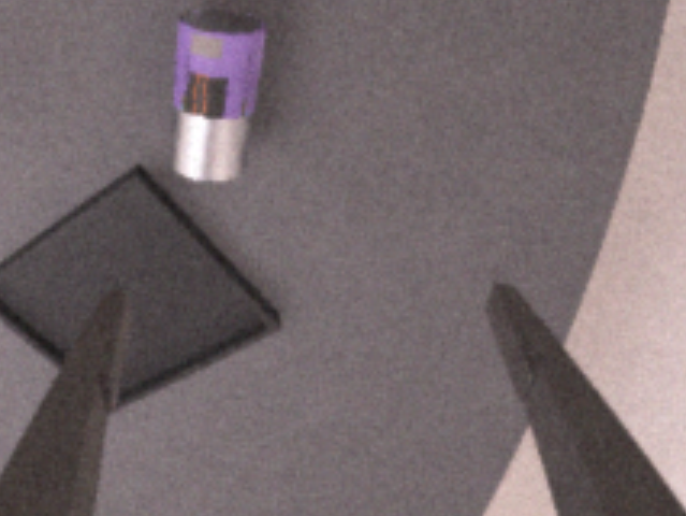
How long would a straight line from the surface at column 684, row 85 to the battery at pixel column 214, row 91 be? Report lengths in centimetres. 63.7 cm
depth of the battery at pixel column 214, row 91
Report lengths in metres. 0.224 m
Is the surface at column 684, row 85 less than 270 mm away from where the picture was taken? no
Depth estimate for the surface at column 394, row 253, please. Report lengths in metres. 0.323 m
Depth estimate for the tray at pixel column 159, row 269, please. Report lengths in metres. 0.307 m
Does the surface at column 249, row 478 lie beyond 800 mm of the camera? no
